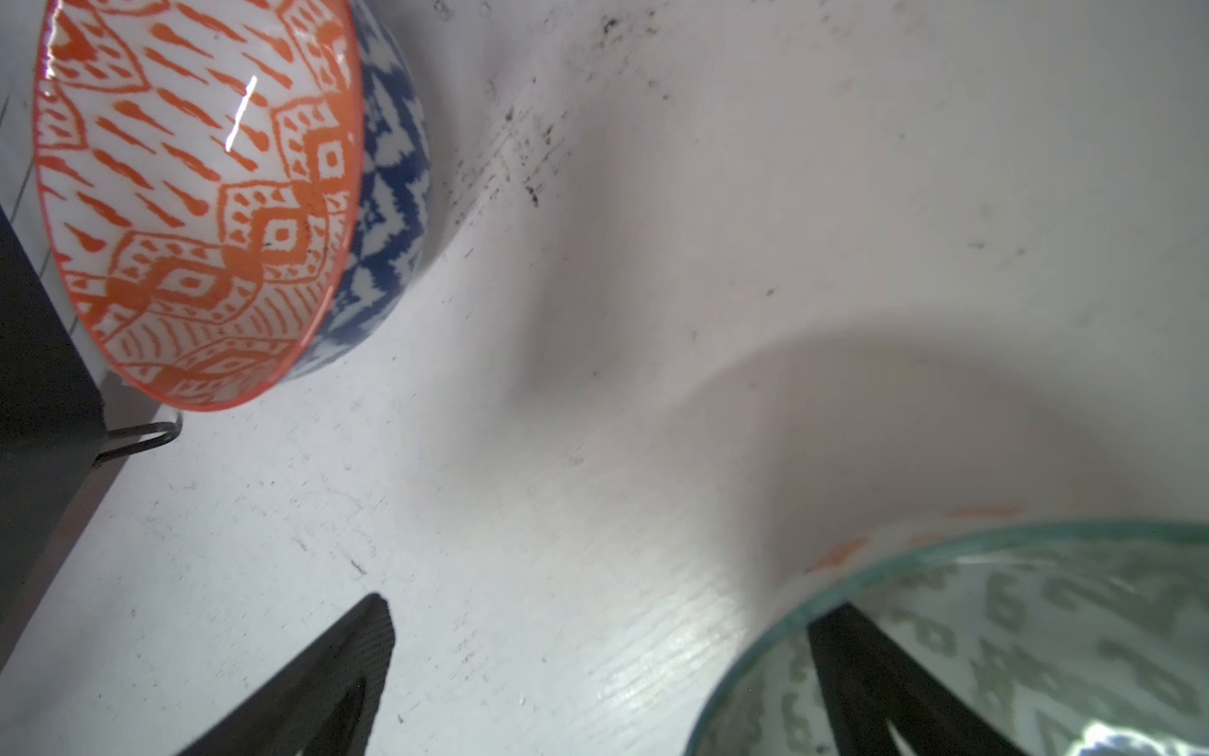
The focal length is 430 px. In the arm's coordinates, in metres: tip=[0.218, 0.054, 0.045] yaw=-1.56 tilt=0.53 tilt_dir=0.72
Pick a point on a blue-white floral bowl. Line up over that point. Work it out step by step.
Blue-white floral bowl: at (392, 218)
Going straight down, the gripper lands at: (640, 541)
Offset right in the picture: about -0.053 m
Offset up in the picture: about 0.086 m
Picture right, in the arm's axes = (cos(yaw), sin(yaw)) = (cos(-1.56), sin(-1.56)) = (0.011, -1.000)
Picture up, in the arm's axes = (-sin(yaw), cos(yaw)) = (1.000, 0.011)
Move = offset right * picture right + offset up * picture up = -0.053 * (0.011, -1.000) + 0.086 * (1.000, 0.011) = (0.085, 0.054) m
Goal = tip + move = (0.218, 0.054) + (0.085, 0.054) = (0.303, 0.108) m
Length of the move = sqrt(0.085^2 + 0.054^2) = 0.101 m
Lined up to begin with (within 0.02 m)? 0.101 >= 0.02, so no
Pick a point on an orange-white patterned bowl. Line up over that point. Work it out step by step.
Orange-white patterned bowl: at (199, 127)
Going straight down, the gripper lands at: (640, 541)
Offset right in the picture: about -0.145 m
Offset up in the picture: about 0.124 m
Picture right, in the arm's axes = (cos(yaw), sin(yaw)) = (cos(-1.56), sin(-1.56)) = (0.011, -1.000)
Picture up, in the arm's axes = (-sin(yaw), cos(yaw)) = (1.000, 0.011)
Move = offset right * picture right + offset up * picture up = -0.145 * (0.011, -1.000) + 0.124 * (1.000, 0.011) = (0.122, 0.146) m
Goal = tip + move = (0.218, 0.054) + (0.122, 0.146) = (0.340, 0.200) m
Length of the move = sqrt(0.122^2 + 0.146^2) = 0.190 m
Lined up to begin with (within 0.02 m)? 0.190 >= 0.02, so no
